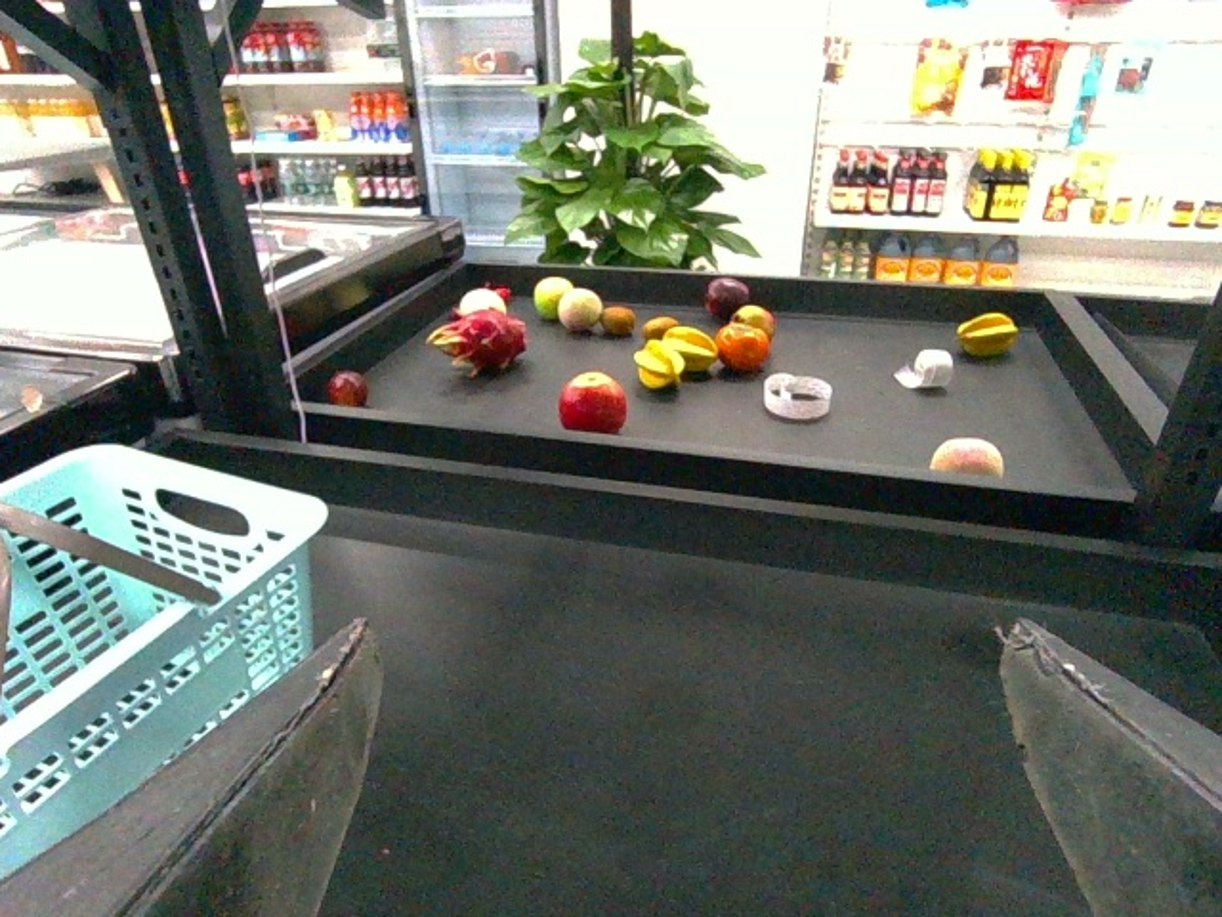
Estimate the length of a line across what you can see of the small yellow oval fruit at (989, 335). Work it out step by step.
Physical size ~ 9.6 cm
Edges: (957, 335), (1016, 335)
Size in pixels = 1016 - 957 = 59 px
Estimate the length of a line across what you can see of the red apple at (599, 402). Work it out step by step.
Physical size ~ 9.2 cm
Edges: (558, 402), (627, 402)
Size in pixels = 627 - 558 = 69 px
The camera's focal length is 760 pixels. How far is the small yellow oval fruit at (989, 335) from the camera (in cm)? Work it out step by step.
Depth = focal length * physical size / size in pixels = 760 * 9.6 / 59 = 123.7 cm
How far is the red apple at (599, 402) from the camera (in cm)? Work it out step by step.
Depth = focal length * physical size / size in pixels = 760 * 9.2 / 69 = 101.3 cm
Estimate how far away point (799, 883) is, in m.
0.505
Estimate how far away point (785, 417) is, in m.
1.091
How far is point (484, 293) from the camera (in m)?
1.349
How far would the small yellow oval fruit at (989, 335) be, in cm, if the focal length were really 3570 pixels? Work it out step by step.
Depth = focal length * physical size / size in pixels = 3570 * 9.6 / 59 = 580.9 cm
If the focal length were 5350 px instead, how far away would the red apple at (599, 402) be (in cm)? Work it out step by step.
Depth = focal length * physical size / size in pixels = 5350 * 9.2 / 69 = 713.3 cm
